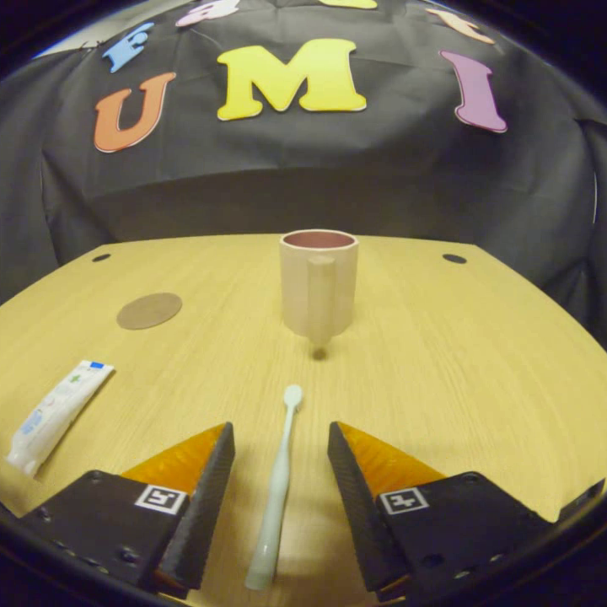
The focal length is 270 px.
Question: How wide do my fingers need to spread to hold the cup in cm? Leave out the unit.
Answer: 7.1

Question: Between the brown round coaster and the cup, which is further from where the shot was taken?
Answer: brown round coaster

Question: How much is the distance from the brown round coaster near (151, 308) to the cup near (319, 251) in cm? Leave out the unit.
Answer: 25.0

